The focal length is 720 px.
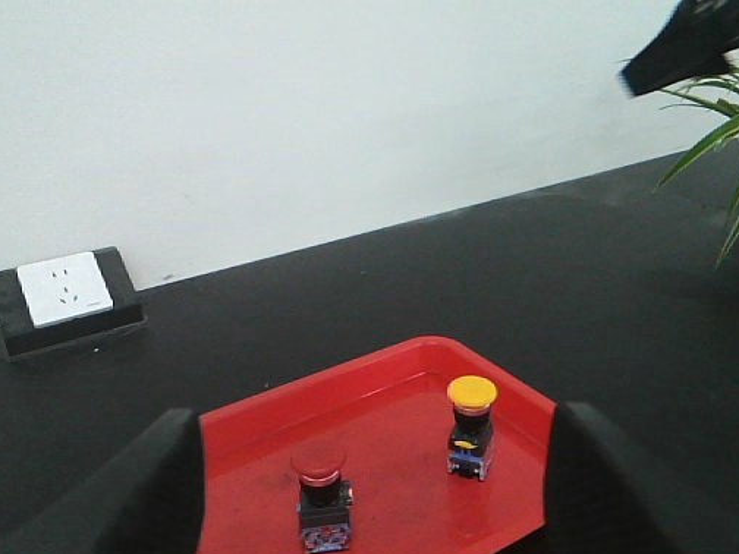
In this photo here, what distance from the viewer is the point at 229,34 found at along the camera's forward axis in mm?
891

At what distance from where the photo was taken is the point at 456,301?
884 mm

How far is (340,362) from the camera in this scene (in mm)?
766

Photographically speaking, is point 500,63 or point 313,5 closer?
point 313,5

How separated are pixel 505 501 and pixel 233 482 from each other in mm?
217

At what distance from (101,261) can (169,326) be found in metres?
0.120

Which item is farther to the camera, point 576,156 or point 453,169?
point 576,156

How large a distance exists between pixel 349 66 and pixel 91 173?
0.366 metres

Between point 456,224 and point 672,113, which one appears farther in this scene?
point 672,113

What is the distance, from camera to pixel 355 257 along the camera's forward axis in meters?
1.023

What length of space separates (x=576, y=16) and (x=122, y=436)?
0.947 meters

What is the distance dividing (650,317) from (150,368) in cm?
55.5

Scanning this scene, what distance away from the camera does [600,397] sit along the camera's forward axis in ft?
2.254

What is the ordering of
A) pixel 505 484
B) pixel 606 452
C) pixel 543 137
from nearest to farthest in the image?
pixel 606 452 < pixel 505 484 < pixel 543 137

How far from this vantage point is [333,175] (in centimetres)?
104.8

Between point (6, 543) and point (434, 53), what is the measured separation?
1052 mm

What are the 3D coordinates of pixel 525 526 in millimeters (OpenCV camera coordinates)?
(107, 171, 499)

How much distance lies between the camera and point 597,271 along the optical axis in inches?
37.18

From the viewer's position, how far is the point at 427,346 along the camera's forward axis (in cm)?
73.0

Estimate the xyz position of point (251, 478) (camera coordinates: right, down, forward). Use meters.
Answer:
(-0.096, 0.165, 0.598)

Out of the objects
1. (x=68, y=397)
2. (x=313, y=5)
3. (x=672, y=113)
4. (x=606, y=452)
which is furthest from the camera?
(x=672, y=113)

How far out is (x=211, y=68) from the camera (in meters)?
0.896

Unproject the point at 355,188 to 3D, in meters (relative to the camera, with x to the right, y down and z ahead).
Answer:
(-0.020, -0.131, 1.076)
